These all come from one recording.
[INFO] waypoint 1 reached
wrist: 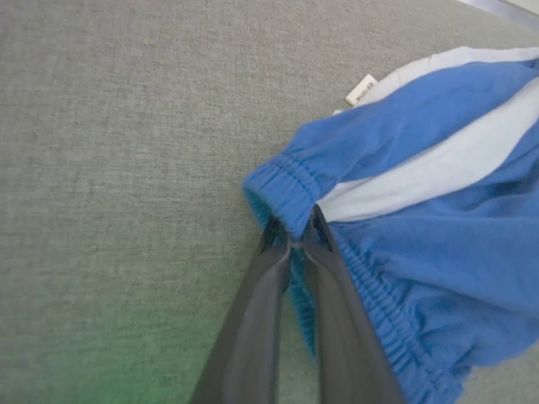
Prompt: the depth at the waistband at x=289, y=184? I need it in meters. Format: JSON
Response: {"answer_m": 0.093}

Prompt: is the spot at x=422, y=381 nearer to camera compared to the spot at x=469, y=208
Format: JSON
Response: {"answer": true}

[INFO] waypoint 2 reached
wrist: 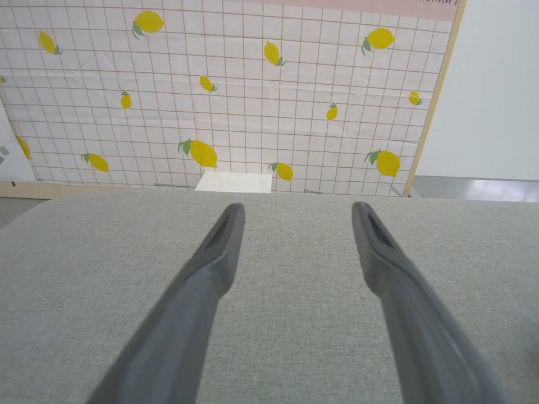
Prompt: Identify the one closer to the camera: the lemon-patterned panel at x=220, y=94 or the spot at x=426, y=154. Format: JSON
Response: {"answer": "lemon-patterned panel at x=220, y=94"}

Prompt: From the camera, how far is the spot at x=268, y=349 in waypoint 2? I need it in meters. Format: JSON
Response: {"answer_m": 0.189}

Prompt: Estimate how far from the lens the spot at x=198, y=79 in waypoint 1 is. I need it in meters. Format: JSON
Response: {"answer_m": 0.120}

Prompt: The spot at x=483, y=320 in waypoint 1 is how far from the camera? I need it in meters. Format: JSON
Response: {"answer_m": 0.105}

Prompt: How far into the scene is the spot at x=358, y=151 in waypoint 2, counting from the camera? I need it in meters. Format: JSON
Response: {"answer_m": 0.836}

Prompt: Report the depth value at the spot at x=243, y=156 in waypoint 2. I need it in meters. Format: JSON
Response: {"answer_m": 0.864}

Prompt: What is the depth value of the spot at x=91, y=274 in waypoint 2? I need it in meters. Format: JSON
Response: {"answer_m": 0.251}

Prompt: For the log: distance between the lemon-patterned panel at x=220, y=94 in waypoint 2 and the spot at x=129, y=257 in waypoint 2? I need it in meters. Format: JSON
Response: {"answer_m": 0.608}

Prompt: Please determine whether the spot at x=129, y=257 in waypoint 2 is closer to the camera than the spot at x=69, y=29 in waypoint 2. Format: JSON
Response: {"answer": true}

